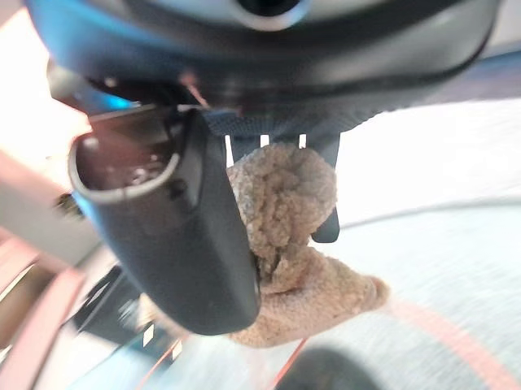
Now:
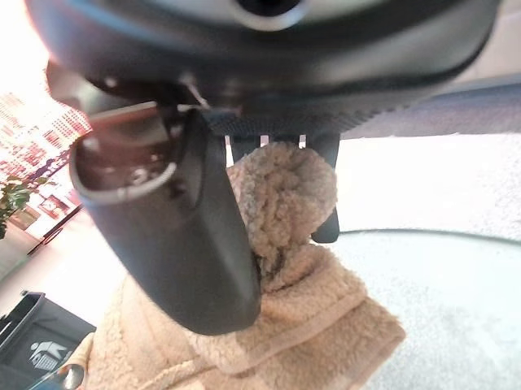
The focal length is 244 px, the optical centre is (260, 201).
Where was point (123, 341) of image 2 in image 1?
hidden
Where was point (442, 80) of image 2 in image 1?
on the gripper
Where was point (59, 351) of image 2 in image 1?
hidden
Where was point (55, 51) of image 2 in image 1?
on the gripper
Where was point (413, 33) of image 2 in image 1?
on the gripper
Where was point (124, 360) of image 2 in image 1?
hidden
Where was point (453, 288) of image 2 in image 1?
out of view
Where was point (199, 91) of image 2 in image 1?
on the gripper
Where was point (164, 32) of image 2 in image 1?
on the gripper
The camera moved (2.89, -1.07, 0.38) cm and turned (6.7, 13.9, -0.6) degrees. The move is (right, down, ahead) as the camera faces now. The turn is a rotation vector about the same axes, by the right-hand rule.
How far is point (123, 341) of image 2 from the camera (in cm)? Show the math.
In image 1: hidden, so can't triangulate
Estimated depth ≈ 11.4 cm
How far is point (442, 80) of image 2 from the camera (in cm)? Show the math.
In image 1: it moves with the camera, so can't triangulate
Estimated depth ≈ 5.5 cm
